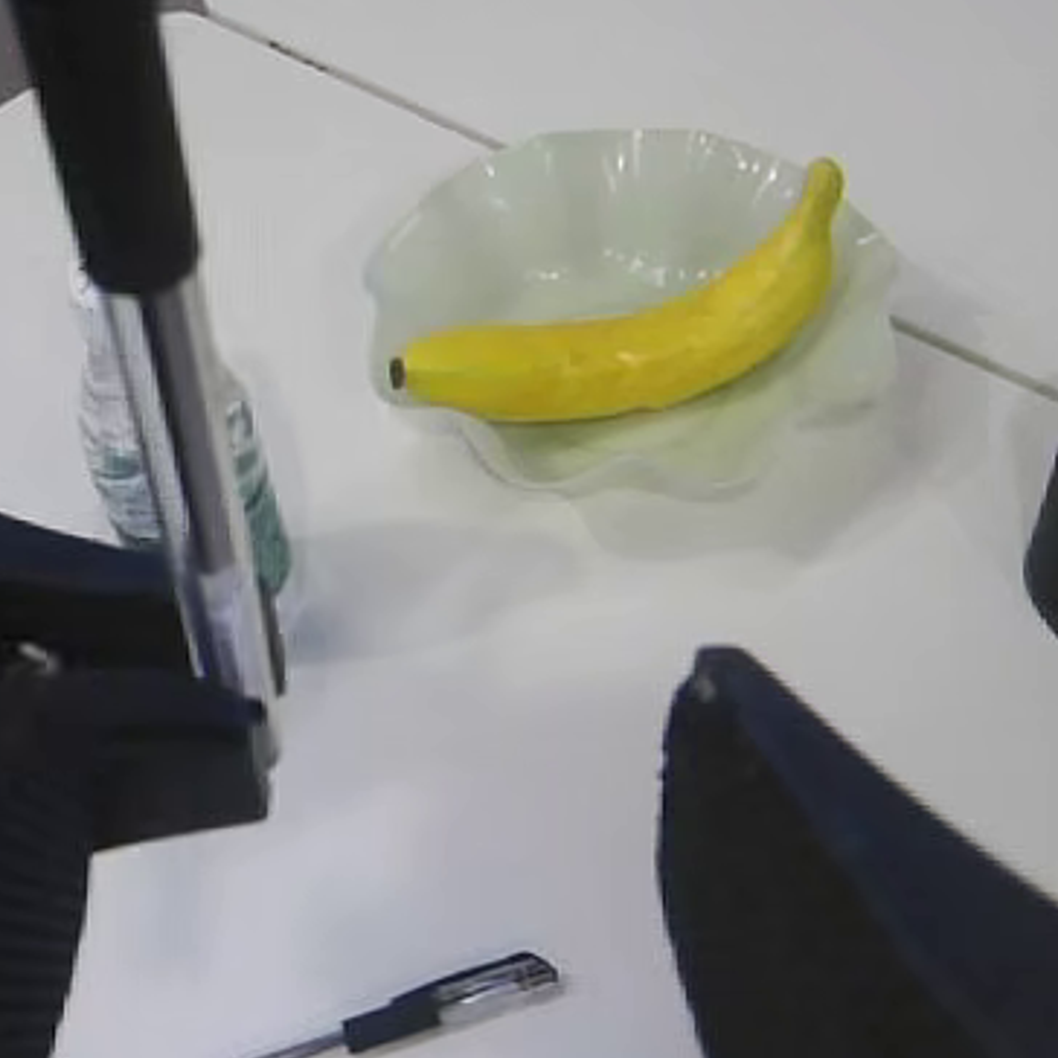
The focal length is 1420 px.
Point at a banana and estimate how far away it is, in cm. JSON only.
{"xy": [637, 332], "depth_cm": 60.0}
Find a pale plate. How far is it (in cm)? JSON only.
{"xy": [460, 242], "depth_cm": 65.3}
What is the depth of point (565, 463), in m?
0.60
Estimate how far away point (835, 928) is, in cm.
8.2
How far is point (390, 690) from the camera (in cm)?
53.6
